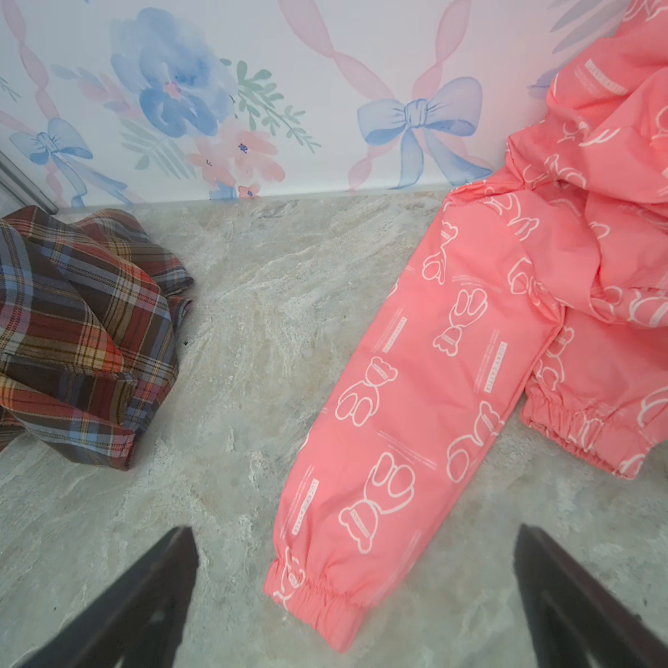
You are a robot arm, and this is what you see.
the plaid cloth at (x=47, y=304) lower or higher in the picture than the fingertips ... higher
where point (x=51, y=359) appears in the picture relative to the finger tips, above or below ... above
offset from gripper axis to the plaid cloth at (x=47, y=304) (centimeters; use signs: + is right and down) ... -25.6, 3.3
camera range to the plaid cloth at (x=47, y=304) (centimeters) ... 31.6
